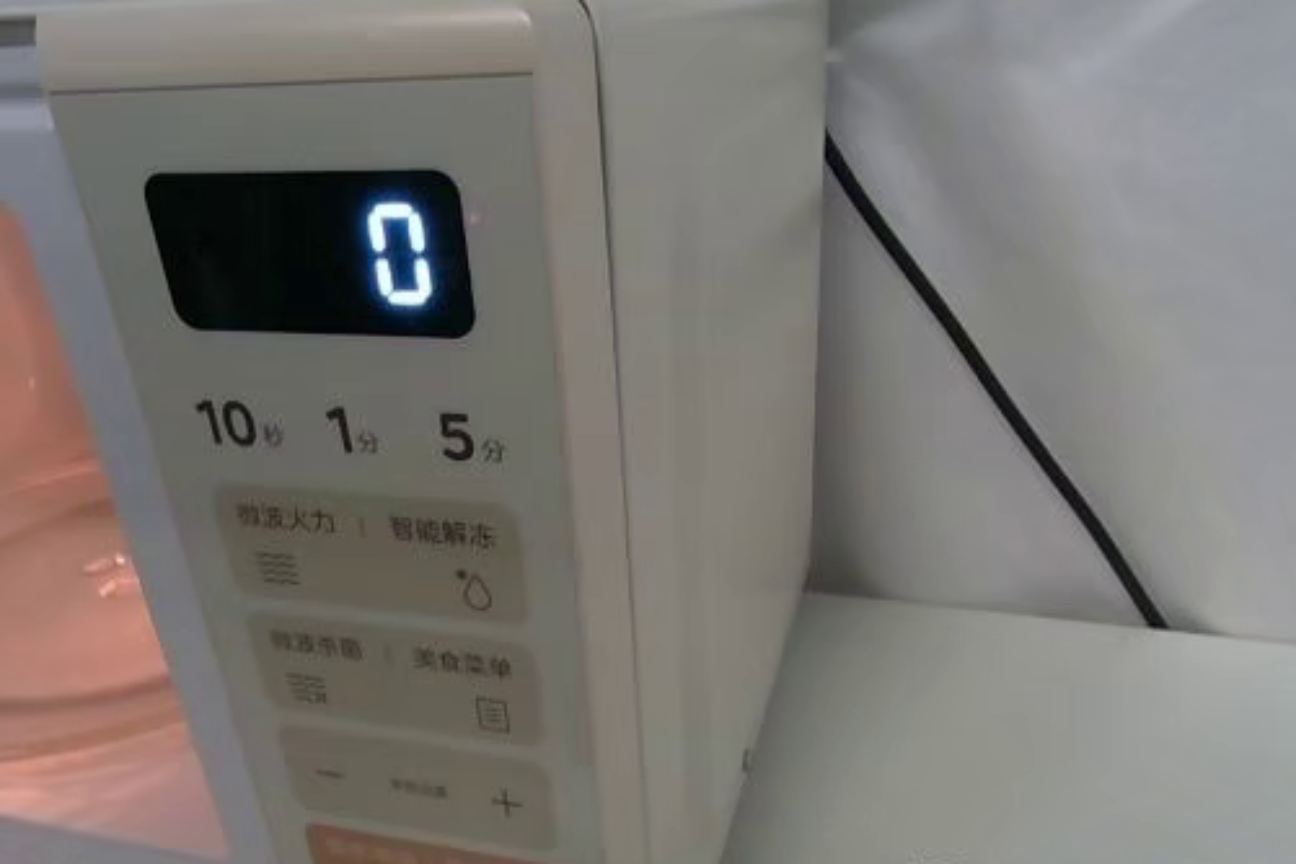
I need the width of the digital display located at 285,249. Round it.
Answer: Looks like 1 inch.
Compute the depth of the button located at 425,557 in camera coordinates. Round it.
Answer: Somewhere near 7 inches.
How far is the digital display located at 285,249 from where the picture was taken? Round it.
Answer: I'd estimate 6 inches.
